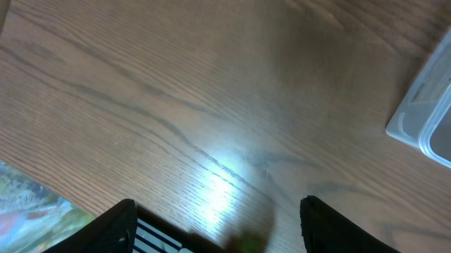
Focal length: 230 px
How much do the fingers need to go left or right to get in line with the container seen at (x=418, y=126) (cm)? 19.6 to the right
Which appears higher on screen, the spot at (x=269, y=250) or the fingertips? the fingertips
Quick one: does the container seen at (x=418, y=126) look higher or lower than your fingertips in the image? higher
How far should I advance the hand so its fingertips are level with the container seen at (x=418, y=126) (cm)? 13.7
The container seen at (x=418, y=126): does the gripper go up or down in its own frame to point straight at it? down
